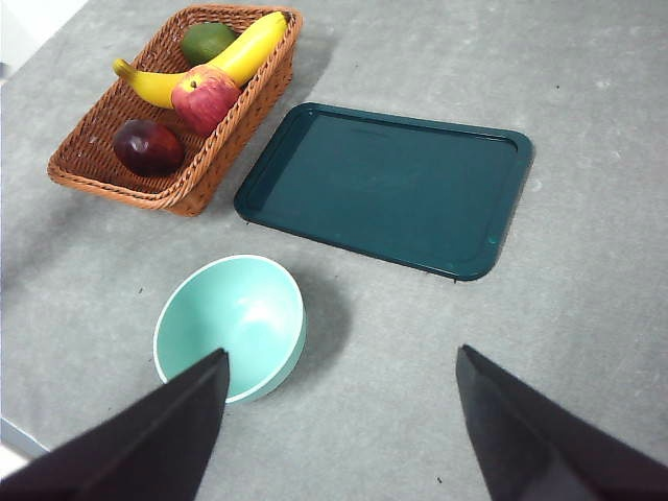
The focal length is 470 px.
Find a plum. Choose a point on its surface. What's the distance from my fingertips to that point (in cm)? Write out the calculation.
Where the fingertips would meet: pixel (346, 362), depth: about 12.3 cm
Plum: pixel (147, 145), depth: about 48.6 cm
Ahead = object depth - fingertip depth = 48.6 - 12.3 = 36.3 cm
Right of the fingertips: about -20.1 cm
Down from the fingertips: about -13.6 cm
Total distance = sqrt(ahead^2 + right^2 + down^2) = sqrt(36.3^2 + (-20.1)^2 + (-13.6)^2) = 43.7 cm
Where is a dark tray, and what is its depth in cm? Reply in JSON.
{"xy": [385, 189], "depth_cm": 45.4}
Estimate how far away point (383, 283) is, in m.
0.406
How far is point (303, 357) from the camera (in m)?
0.389
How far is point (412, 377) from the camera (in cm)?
35.9
